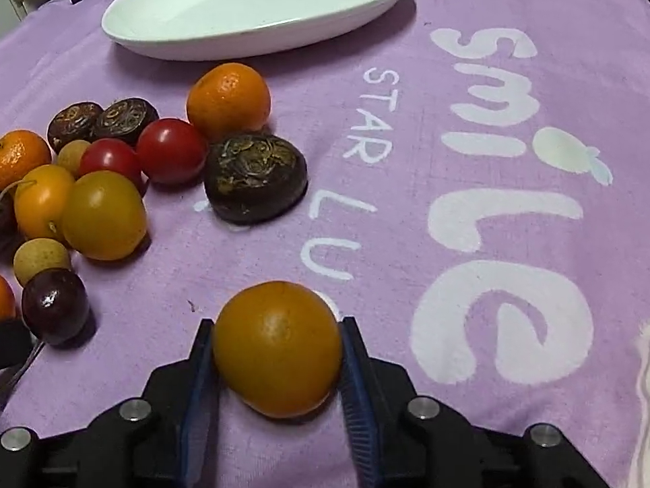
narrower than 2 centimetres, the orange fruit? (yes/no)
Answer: No
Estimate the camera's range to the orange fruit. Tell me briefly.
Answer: Looks like 9.7 centimetres.
